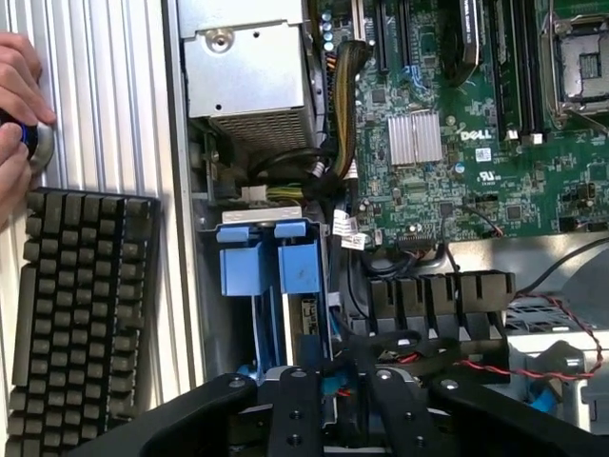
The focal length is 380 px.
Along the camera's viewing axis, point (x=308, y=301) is 0.213 m out.
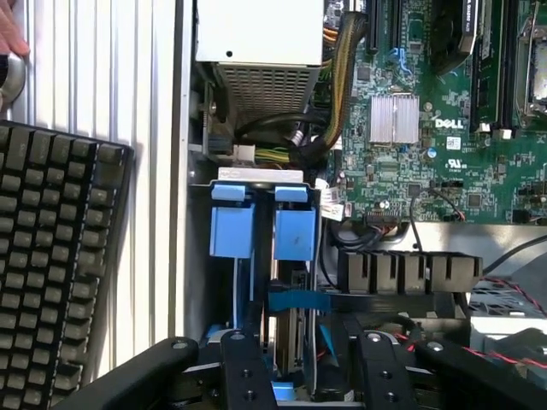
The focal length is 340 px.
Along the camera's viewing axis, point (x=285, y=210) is 0.178 m out.
